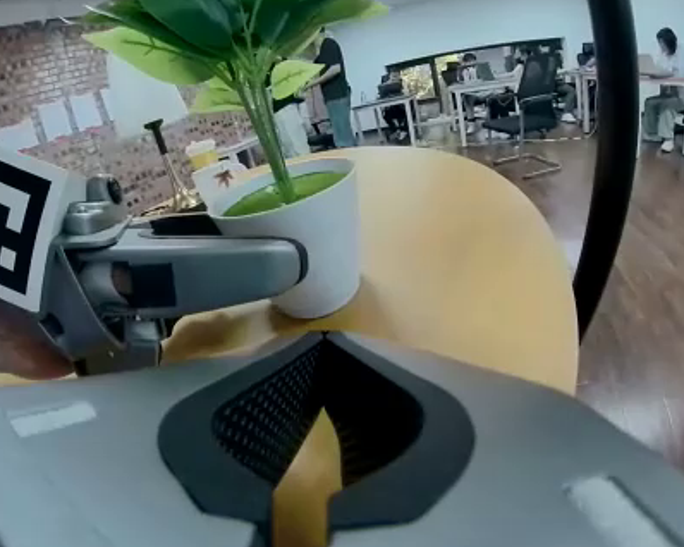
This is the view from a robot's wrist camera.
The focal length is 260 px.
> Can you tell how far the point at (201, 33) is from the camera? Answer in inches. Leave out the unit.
3.5
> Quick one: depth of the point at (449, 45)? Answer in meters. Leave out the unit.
3.414
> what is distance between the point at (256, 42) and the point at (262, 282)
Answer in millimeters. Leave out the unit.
136
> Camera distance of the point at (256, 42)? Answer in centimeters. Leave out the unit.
10.6
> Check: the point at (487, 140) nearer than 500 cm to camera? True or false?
true
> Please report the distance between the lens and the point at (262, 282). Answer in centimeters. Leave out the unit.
12.8
